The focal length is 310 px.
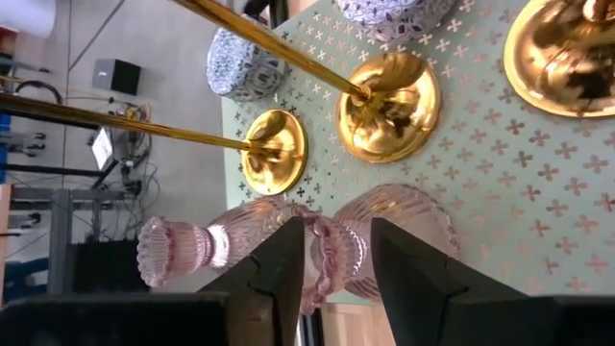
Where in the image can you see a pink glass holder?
[415,211]

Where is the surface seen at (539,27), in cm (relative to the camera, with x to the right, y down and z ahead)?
(10.1, -6.5, 13.5)

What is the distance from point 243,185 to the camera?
26.4cm

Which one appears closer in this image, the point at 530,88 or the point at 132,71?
the point at 530,88

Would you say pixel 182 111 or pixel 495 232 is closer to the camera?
pixel 495 232

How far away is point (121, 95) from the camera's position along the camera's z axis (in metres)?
2.92

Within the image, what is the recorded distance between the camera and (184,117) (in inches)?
88.71

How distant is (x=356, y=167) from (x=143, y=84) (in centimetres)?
308.3

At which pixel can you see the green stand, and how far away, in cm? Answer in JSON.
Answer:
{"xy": [500, 183], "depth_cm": 14.7}

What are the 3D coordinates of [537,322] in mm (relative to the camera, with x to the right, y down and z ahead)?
(28, 18, 38)

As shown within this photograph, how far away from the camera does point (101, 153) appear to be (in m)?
2.85

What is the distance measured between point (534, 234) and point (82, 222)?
132.10 inches

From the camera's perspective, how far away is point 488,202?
14.9 centimetres

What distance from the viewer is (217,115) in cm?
198.2

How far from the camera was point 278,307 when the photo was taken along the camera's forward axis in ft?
0.21

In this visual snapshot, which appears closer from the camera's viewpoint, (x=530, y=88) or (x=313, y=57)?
(x=530, y=88)

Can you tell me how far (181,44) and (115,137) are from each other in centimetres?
112.3

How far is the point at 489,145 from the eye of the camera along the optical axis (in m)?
0.15

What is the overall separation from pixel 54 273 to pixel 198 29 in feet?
6.29
